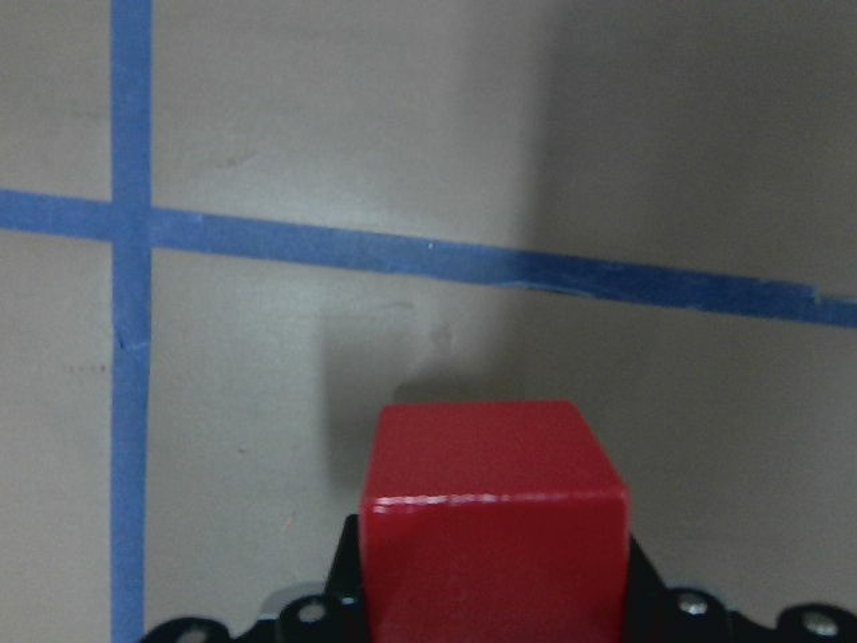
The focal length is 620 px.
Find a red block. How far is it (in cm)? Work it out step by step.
Pixel: (496, 503)
Edge pixels: (360, 522), (627, 522)
Span in the image = 627 - 360 = 267 px
True span ≈ 4.7 cm
Distance = focal length * true span / span in the image = 620 * 4.7 / 267 = 10.9 cm
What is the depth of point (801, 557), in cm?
17.9
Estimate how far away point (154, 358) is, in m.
0.168
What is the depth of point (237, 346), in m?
0.167
